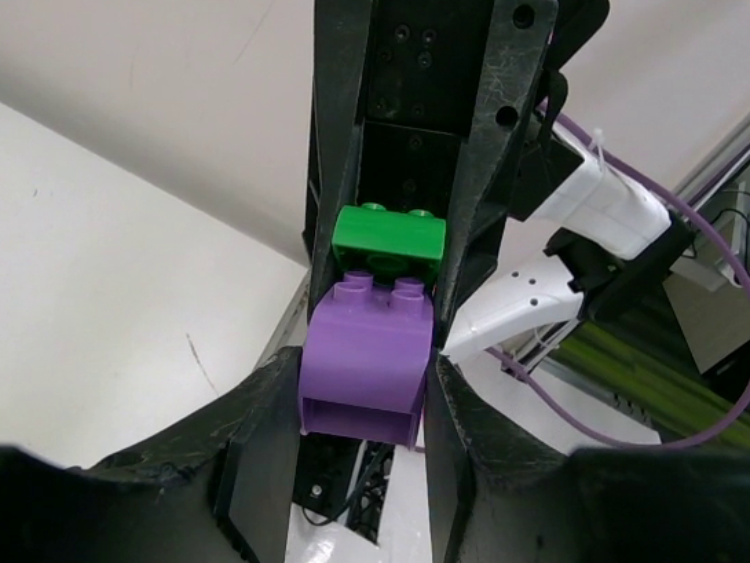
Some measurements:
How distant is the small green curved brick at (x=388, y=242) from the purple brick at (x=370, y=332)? That's roughly 30 mm.
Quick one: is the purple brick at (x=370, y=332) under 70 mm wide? yep
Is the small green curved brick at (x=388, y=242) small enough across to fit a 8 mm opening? nope
